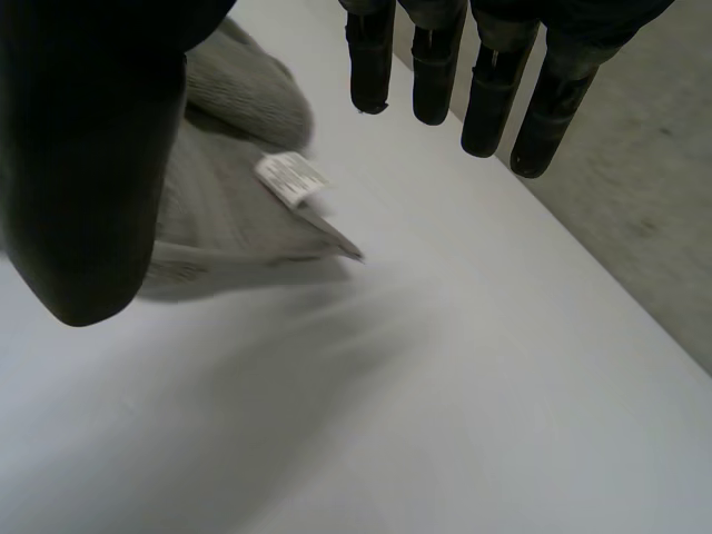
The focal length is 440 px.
the point at (190,168) distance from viewpoint	15.6 inches
the point at (678,471) range from camera	17.1 inches
the point at (193,501) or the point at (673,393) nearer camera	the point at (193,501)
distance from camera to the point at (365,297)	16.3 inches
the point at (259,38) observed depth	23.1 inches
distance from camera to the point at (600,174)	23.4 inches
